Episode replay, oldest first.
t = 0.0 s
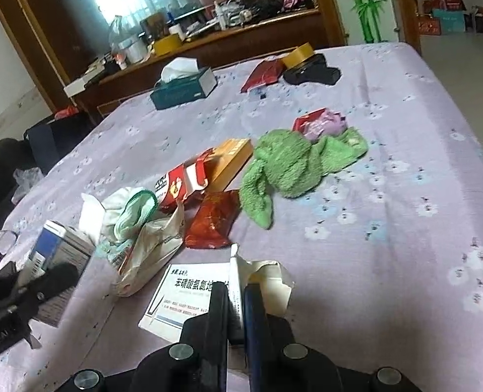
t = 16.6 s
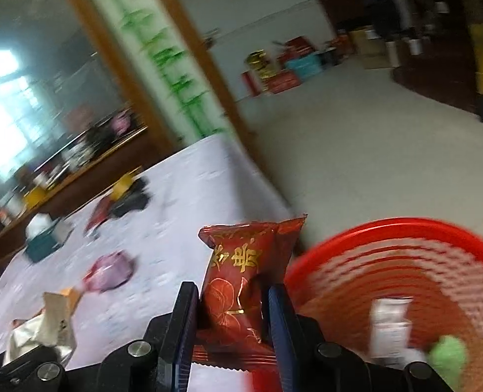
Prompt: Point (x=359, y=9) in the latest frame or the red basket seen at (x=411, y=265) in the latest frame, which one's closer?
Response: the red basket seen at (x=411, y=265) in the latest frame

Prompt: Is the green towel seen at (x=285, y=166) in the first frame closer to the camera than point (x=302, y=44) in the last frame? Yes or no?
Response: yes

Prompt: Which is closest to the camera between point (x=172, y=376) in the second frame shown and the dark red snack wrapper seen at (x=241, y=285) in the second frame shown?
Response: point (x=172, y=376) in the second frame shown

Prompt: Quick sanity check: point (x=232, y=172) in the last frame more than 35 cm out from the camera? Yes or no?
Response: yes

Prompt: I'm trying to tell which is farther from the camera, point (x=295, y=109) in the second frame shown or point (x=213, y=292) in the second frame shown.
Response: point (x=295, y=109) in the second frame shown

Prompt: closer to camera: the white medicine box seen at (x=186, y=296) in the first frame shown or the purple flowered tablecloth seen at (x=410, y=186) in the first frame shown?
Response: the white medicine box

